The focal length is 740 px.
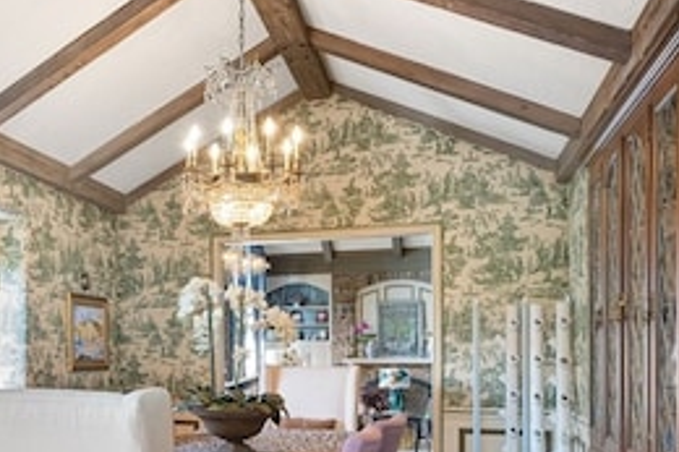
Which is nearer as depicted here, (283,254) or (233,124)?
(233,124)

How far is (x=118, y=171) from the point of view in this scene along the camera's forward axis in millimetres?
5489

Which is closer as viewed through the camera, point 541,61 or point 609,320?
point 609,320

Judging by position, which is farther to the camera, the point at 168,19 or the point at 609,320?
the point at 168,19

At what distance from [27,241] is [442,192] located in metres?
2.93

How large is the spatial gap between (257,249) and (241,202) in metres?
6.06

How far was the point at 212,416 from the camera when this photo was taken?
9.30ft

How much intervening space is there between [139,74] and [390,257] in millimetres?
6223

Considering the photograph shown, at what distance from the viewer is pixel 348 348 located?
10.2m

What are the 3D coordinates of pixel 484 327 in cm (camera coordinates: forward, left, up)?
(552, -96, -74)

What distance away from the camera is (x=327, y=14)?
4452 mm

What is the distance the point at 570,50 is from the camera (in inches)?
147

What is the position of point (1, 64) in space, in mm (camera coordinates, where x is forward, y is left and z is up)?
(3690, 1741, 843)

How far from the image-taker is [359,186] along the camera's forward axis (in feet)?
18.9

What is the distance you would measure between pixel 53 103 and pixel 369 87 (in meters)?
2.26

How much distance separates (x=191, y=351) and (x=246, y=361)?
5.37ft

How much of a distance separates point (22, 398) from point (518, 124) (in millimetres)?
3907

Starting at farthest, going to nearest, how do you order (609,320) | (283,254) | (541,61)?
(283,254) → (541,61) → (609,320)

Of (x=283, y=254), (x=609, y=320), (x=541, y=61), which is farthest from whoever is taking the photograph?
(x=283, y=254)

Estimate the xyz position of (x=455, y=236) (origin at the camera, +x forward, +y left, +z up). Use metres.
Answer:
(5.63, -0.76, -0.11)

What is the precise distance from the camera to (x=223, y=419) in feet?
9.28

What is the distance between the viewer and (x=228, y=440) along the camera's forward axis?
9.52ft

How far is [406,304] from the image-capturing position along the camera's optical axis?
10.3 meters
